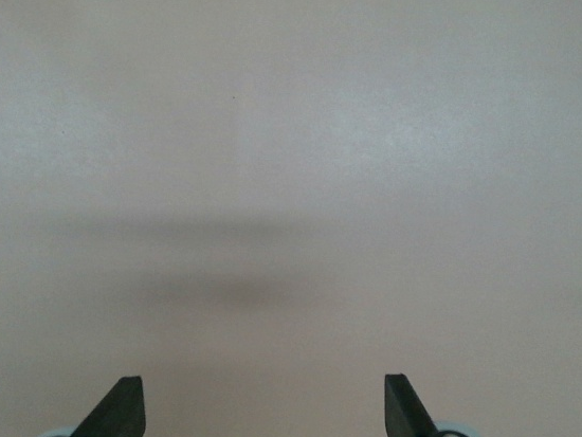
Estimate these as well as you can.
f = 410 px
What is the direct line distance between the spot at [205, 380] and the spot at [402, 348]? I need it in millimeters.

295 mm.

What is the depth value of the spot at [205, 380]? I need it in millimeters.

606 mm.

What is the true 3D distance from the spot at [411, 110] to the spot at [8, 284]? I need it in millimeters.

619 mm.

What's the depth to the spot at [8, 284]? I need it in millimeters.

591 mm.

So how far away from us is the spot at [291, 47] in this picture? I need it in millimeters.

539 mm.

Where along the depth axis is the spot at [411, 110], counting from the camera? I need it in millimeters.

541 mm.

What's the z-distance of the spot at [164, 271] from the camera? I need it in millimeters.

586 mm.

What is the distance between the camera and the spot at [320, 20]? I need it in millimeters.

533 mm.

